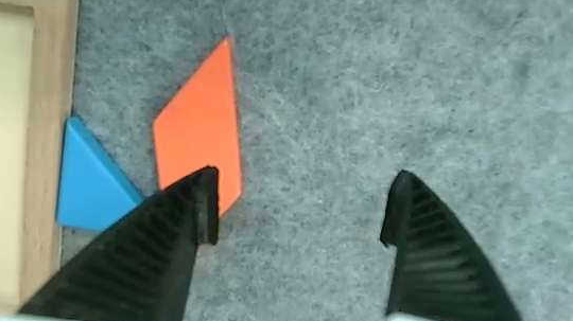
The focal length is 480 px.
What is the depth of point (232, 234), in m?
0.16
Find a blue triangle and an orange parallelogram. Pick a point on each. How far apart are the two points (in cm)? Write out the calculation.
Blue triangle: pixel (89, 181), depth ≈ 15.0 cm
Orange parallelogram: pixel (201, 128), depth ≈ 14.7 cm
Difference across the image ≈ 3.9 cm
Depth difference = 15.0 - 14.7 = 0.3 cm
Straight-line distance = sqrt(difference across the image^2 + depth difference^2) = sqrt(3.9^2 + 0.3^2) = 3.9 cm
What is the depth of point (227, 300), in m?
0.17
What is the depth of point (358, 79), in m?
0.15
